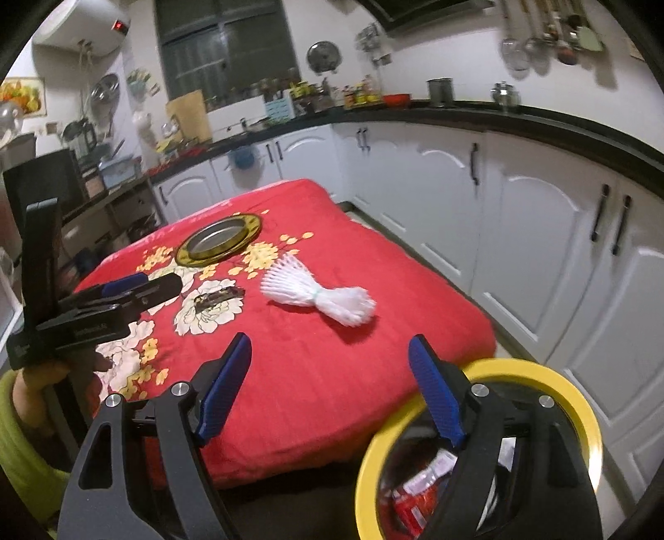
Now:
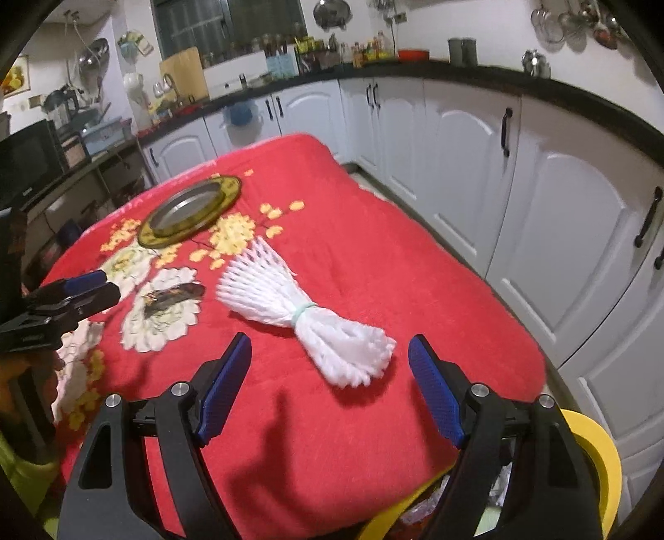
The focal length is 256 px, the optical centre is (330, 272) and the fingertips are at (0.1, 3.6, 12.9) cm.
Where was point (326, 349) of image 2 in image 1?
[334, 305]
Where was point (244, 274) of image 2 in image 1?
[279, 274]
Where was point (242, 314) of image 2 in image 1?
[277, 301]
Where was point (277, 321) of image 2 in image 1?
[303, 301]
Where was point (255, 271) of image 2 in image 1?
[286, 272]
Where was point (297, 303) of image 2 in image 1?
[316, 288]
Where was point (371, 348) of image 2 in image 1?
[359, 299]
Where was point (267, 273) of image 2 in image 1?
[294, 273]
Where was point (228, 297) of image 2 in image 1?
[268, 289]
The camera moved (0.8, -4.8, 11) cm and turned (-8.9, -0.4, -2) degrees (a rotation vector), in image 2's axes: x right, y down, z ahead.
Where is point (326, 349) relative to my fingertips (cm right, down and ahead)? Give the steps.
Same point in image 1: (334, 305)
Lens distortion: small
Corrected for the turn = (334, 305) rotated by (8.9, 0.4, 2) degrees = (335, 265)
Disparity in y = 265 − 349 = -84 px
Pixels from centre = 265 − 272 = -7 px
Depth = (focal length × move down − pixels from centre × move ahead) / disparity = (256 × (-4.8) − (-7) × 11) / (-84) = (-1228.8 − (-77)) / (-84) = -1151.8 / (-84) = 13.7 cm
Right of the camera ≈ -0.2 cm
Down from the camera ≈ 4.3 cm
From the fingertips = (right, down, depth) − fingertips = (-0.2, 4.3, 13.7) − (0.1, 3.6, 12.9) = (-0.3, 0.7, 0.8) cm
Between the fingers? maybe
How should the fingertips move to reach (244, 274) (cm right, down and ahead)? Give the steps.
Same point in image 1: (279, 274)
Lens distortion: small
Corrected for the turn = (279, 274) rotated by (8.9, 0.4, 2) degrees = (281, 232)
Disparity in y = 232 − 274 = -42 px
Pixels from centre = 232 − 272 = -40 px
Depth = (focal length × move down − pixels from centre × move ahead) / disparity = (256 × (-4.8) − (-40) × 11) / (-42) = (-1228.8 − (-440)) / (-42) = -788.8 / (-42) = 18.8 cm
Right of the camera ≈ -6.6 cm
Down from the camera ≈ 0.1 cm
From the fingertips = (right, down, depth) − fingertips = (-6.6, 0.1, 18.8) − (0.1, 3.6, 12.9) = (-6.7, -3.5, 5.9) cm
Between the fingers? no
